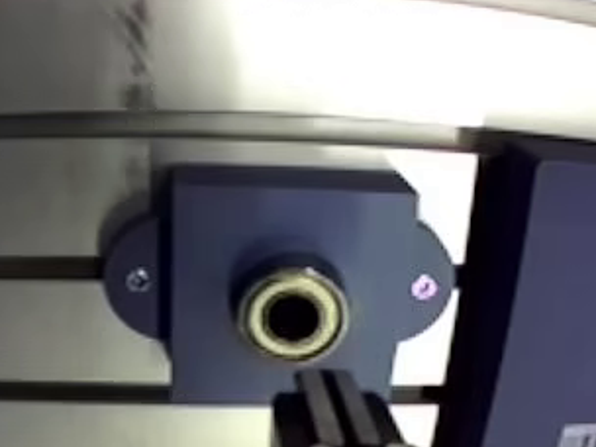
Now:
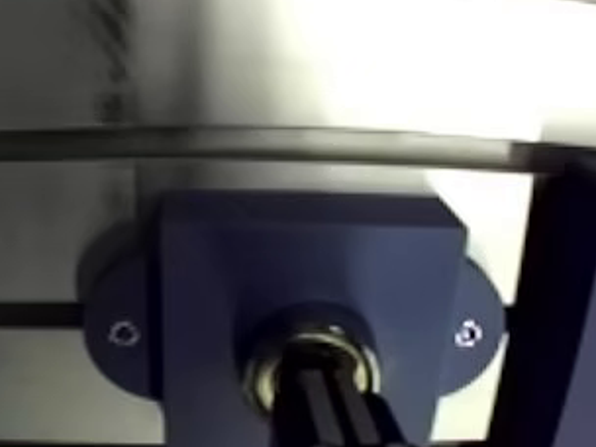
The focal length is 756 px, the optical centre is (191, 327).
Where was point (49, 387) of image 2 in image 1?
[70, 332]
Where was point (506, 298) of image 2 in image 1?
[456, 258]
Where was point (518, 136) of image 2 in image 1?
[465, 124]
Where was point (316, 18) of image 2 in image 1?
[299, 26]
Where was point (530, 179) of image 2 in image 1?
[475, 158]
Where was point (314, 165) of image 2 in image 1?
[296, 145]
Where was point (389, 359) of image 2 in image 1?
[356, 303]
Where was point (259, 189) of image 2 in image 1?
[252, 163]
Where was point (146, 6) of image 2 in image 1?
[162, 14]
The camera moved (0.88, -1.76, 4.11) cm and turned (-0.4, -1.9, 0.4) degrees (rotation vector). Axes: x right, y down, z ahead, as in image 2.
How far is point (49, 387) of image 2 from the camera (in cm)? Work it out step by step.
In image 1: (70, 332)
Lens distortion: small
Corrected for the turn = (70, 332) rotated by (0.4, 1.9, -0.4) degrees = (96, 327)
Parallax in y = 327 − 387 = -60 px
Pixels from centre = 327 − 327 = 0 px
Depth = (focal length × move down − pixels from centre × move ahead) ÷ parallax = (756 × (-1.76) − 0 × 4.11) ÷ (-60) = (-1330.56 − 0) ÷ (-60) = -1330.56 ÷ (-60) = 22.2 cm
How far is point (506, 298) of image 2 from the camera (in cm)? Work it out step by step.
In image 1: (456, 258)
Lens distortion: too large to triangulate
Depth by eye ≈ 20.8 cm
